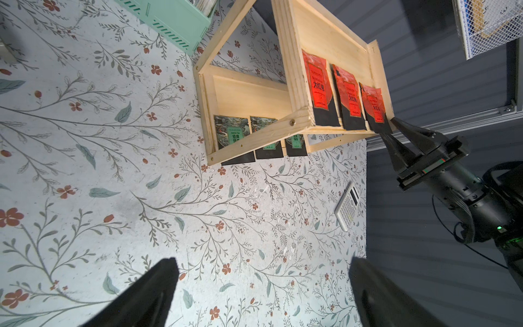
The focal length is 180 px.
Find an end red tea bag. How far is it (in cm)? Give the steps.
Location: (324, 106)
Endpoints: (312, 55), (328, 125)
Apparent size = sqrt((328 - 312)**2 + (125 - 55)**2) = 72 px
Real size ~ 8.3 cm
Distance from the camera = focal length * real size / apparent size = 180 * 8.3 / 72 = 20.8 cm
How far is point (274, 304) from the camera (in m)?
0.39
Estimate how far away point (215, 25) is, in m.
0.41
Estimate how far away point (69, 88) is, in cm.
24.0
